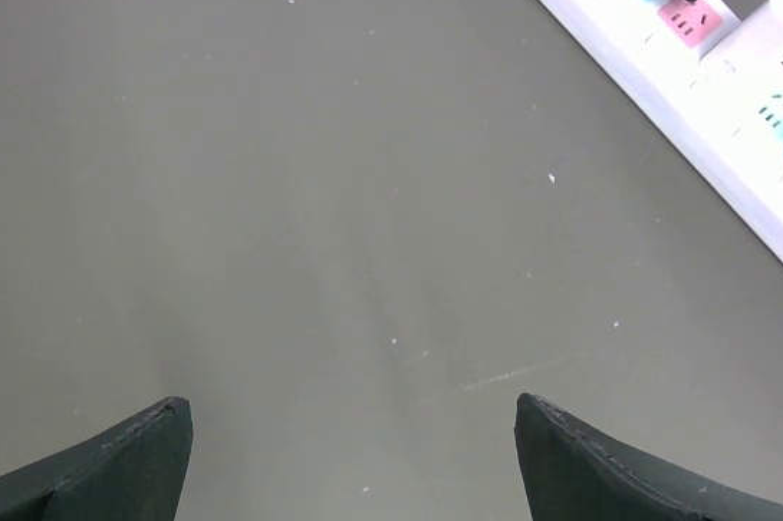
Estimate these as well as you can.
the white power strip at <734, 128> forward offset from the gripper tips along the tool axis: 0.26 m.
sideways alignment to the white power strip at <734, 128>: Right by 0.25 m.
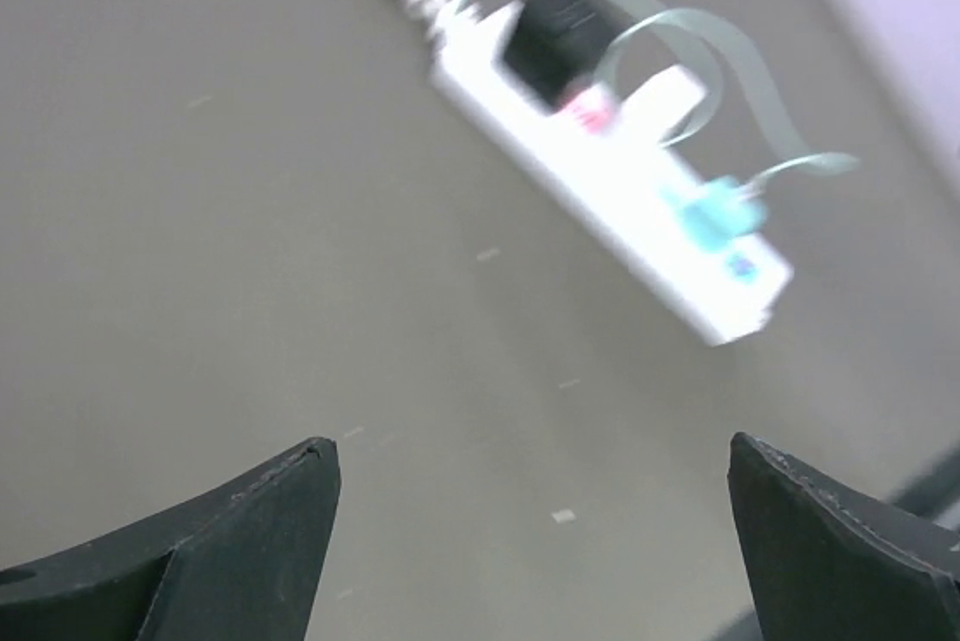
the white power strip at <608, 182> forward offset from the gripper tips along the tool axis: 0.34 m.
sideways alignment to the black cube adapter at <562, 35>: Right by 0.02 m.
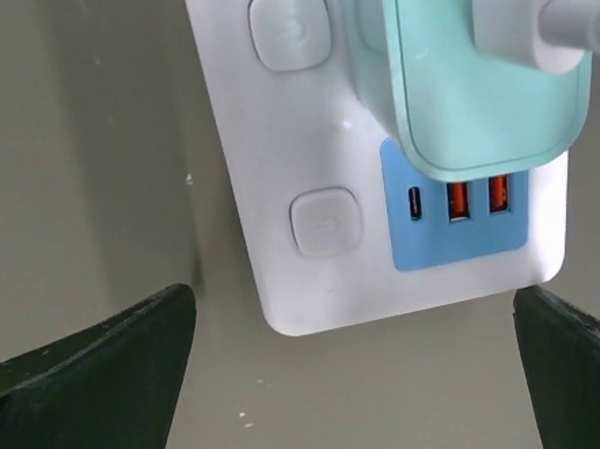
sideways alignment to the teal plug at <469, 114>: Right by 0.02 m.
